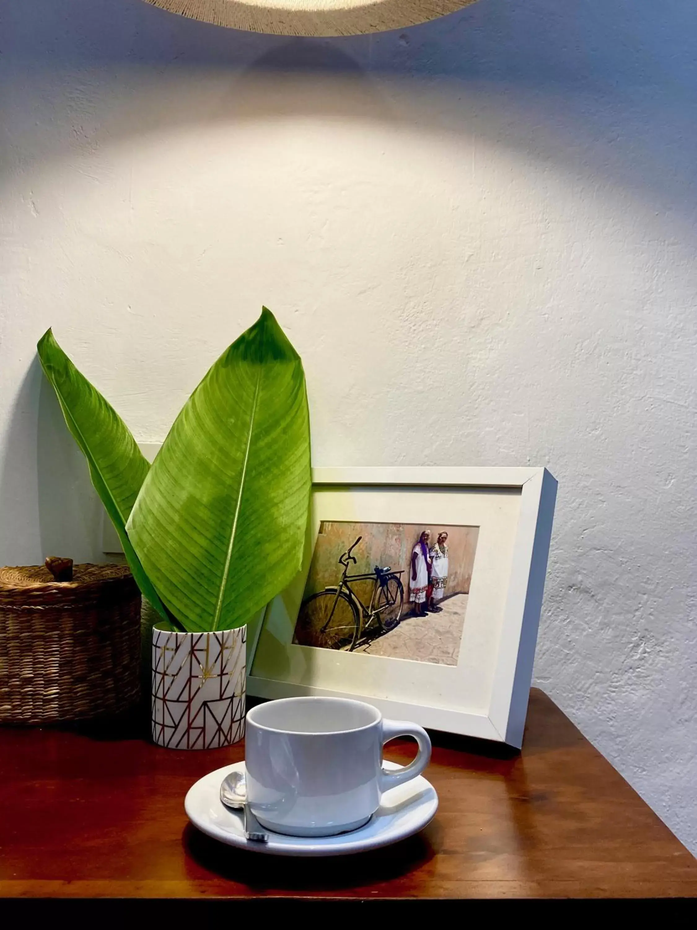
Identify whichever of the picture frame at [434, 681] and the metal spoon at [240, 803] lies farther from the camera.
picture frame
The white saucer at [374, 835] vs the white ceramic planter at [198, 688]: is the first one nearer the camera?
Yes.
Is the separation between the framed photograph at [417, 596] and the camera under 53 cm?
No.
Tell me: the white coffee cup at [322, 763] or the spot at [58, 122], which is nearer the camera?
white coffee cup at [322, 763]
How far does the spot at [386, 187] lie from the point of view of this shot in centimeters? Just the number.
100.4
Would the spot at [149, 409] be more than 50 cm from the camera in this shot?
Yes.
How far back from the lens is the spot at [391, 86] in centimeters? Just the number.
101.0
